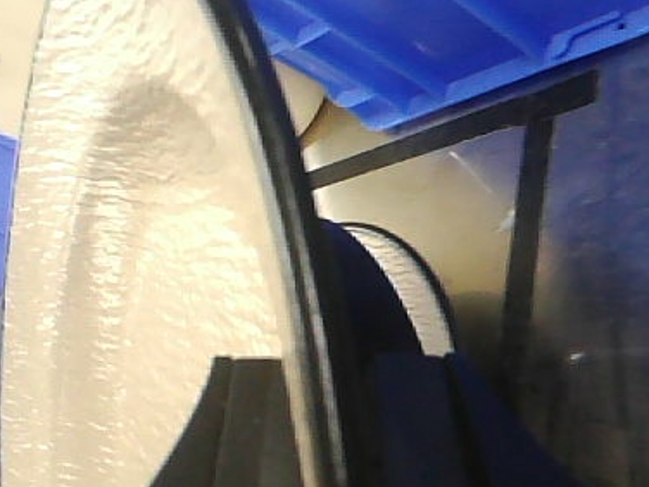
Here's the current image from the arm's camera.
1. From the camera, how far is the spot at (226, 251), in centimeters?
17.0 cm
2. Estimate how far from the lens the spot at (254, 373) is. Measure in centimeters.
11.0 cm
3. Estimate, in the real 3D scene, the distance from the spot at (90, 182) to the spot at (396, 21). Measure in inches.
8.5 in
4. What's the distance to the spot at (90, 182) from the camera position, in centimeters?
21.8 cm
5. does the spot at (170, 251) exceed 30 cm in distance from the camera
no
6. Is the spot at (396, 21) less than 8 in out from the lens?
no
